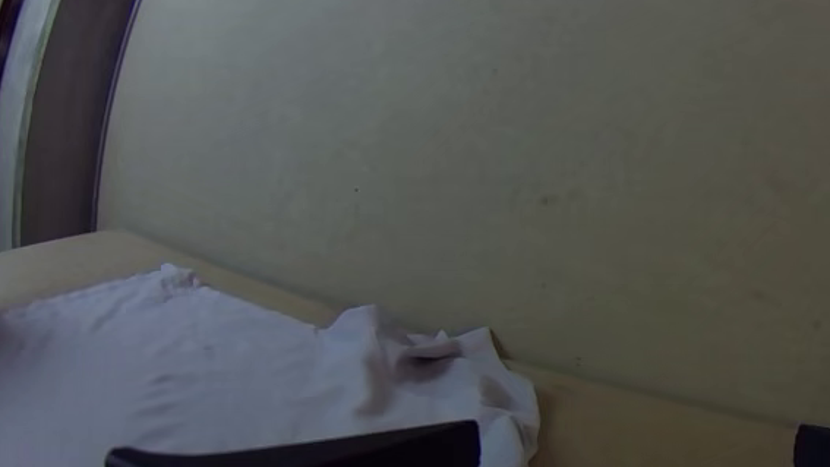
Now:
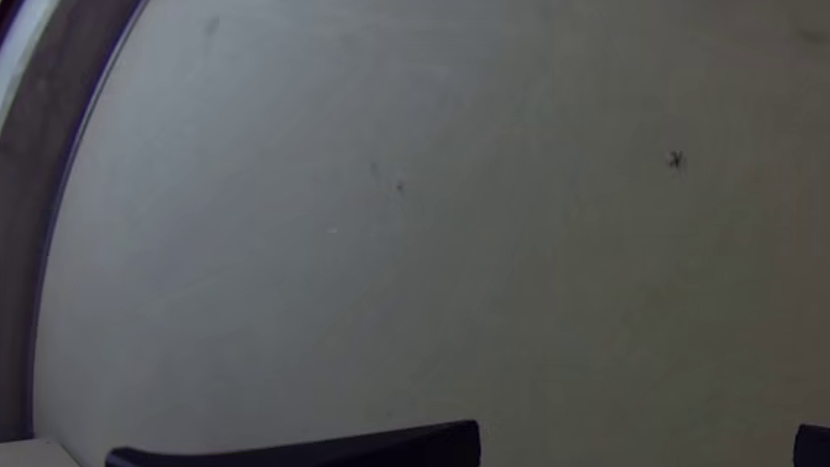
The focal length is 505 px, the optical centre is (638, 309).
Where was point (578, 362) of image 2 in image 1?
[670, 16]
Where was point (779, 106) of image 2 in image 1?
out of view
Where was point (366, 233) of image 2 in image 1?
out of view
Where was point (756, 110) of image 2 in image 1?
out of view
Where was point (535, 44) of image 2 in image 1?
out of view
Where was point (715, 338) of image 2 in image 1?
[786, 5]
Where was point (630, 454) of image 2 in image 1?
[717, 92]
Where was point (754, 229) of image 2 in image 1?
out of view
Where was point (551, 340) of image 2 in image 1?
[645, 0]
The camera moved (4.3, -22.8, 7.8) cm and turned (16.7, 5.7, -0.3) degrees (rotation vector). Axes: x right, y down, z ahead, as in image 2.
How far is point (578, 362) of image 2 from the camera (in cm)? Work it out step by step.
Match in image 1: (670, 16)
Lens distortion: too large to triangulate
Depth by eye ~ 50.2 cm
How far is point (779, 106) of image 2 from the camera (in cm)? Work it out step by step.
Match in image 1: out of view, so can't triangulate
Depth by eye ~ 55.2 cm
